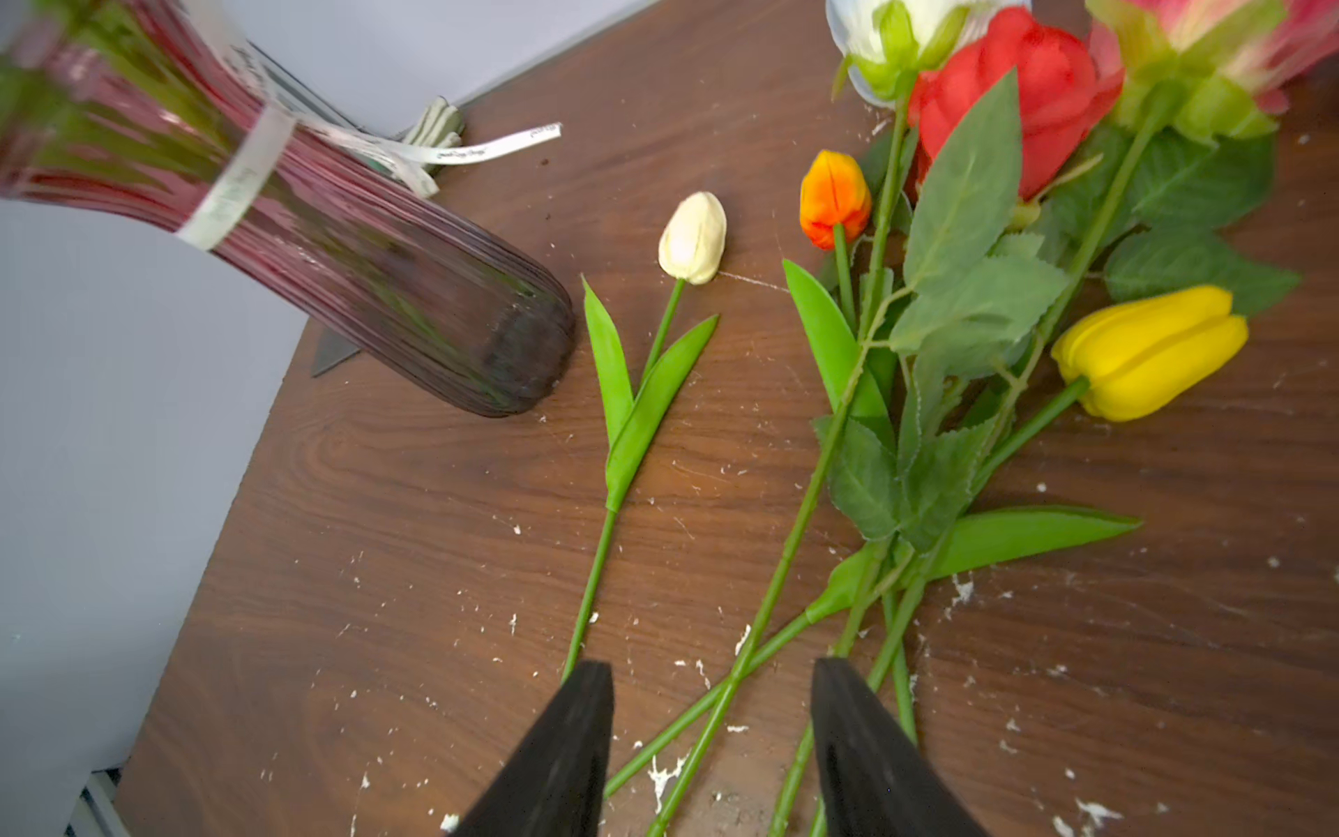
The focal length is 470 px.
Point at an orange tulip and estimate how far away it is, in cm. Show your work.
Position in the image: (835, 197)
Edges: (836, 152), (836, 246)
Apparent span = 246 - 152 = 94 px
Physical span ≈ 4.2 cm
Distance from the camera = focal length * physical span / apparent span = 470 * 4.2 / 94 = 21.0 cm
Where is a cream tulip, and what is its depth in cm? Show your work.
Position in the image: (692, 238)
Edges: (665, 228), (724, 245)
Apparent span = sqrt((724 - 665)^2 + (245 - 228)^2) = 61 px
Physical span ≈ 3.4 cm
Distance from the camera = focal length * physical span / apparent span = 470 * 3.4 / 61 = 26.2 cm
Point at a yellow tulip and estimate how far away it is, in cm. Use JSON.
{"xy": [1152, 350], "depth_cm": 14.2}
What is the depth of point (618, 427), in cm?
25.2
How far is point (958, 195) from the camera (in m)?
0.154
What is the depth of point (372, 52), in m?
0.535
